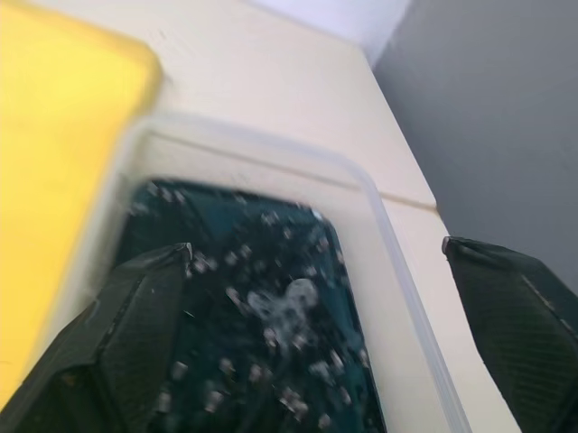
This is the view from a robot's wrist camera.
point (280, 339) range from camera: 187 millimetres
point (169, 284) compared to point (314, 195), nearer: Point (169, 284)
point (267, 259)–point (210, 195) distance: 55 millimetres
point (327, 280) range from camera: 227 millimetres
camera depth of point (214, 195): 227 millimetres
